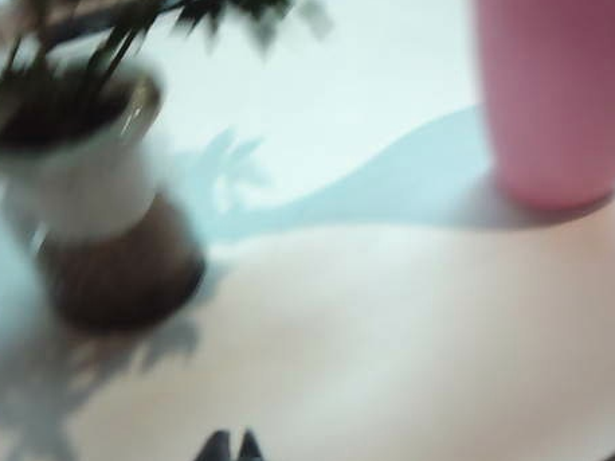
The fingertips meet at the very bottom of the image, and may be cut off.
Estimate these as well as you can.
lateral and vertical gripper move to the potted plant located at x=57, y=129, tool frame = 11.0 centimeters to the left and 3.2 centimeters down.
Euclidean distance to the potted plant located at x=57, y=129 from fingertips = 24.6 centimeters.
